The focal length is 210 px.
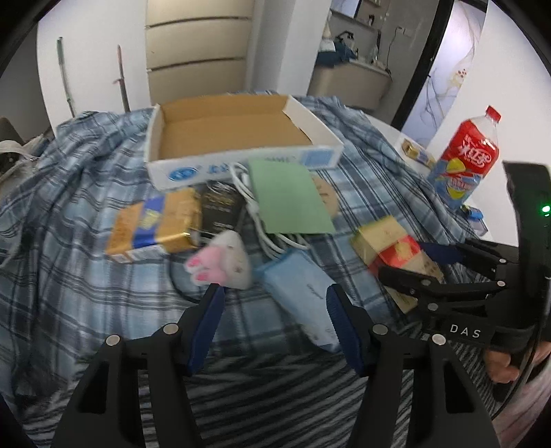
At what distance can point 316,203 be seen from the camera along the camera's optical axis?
20.1 centimetres

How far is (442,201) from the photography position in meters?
0.29

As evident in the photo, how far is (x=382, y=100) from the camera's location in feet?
5.25

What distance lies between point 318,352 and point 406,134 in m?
2.14

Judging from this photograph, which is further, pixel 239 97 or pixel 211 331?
pixel 239 97

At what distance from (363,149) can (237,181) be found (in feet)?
0.79

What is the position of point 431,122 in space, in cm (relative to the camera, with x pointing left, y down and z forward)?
(-136.2, -96.2, 128.6)

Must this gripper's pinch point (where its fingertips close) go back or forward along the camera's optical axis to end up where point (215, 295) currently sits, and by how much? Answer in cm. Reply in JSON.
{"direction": "back", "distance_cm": 3.2}

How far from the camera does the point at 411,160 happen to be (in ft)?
1.23

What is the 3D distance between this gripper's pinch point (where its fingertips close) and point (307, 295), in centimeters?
2.7

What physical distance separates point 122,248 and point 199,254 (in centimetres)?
6.8

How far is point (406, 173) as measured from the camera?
10.40 inches

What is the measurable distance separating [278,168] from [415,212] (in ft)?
0.66

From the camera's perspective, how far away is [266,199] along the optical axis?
0.18 meters

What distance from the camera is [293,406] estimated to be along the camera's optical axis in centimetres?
9.5

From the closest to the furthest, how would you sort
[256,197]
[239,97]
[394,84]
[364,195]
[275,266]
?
[275,266]
[256,197]
[364,195]
[239,97]
[394,84]

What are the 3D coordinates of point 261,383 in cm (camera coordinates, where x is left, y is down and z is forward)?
(0.8, 9.1, 10.4)

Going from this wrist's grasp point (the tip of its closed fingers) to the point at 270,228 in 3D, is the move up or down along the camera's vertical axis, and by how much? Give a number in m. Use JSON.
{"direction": "up", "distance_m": 0.038}

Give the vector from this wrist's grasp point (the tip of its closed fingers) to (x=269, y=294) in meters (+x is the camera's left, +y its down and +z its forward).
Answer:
(0.004, 0.015, 0.035)

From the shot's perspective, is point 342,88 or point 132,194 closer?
point 132,194

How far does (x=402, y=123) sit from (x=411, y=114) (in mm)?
143

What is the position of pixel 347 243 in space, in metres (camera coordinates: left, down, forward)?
(-0.074, 0.011, 0.209)

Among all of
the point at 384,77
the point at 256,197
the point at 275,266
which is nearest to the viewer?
the point at 275,266

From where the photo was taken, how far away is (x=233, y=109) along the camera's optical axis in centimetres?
32.5

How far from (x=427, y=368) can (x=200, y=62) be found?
3.972 feet

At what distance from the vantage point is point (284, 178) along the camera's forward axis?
8.12 inches

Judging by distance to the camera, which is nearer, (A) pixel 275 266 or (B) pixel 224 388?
(B) pixel 224 388
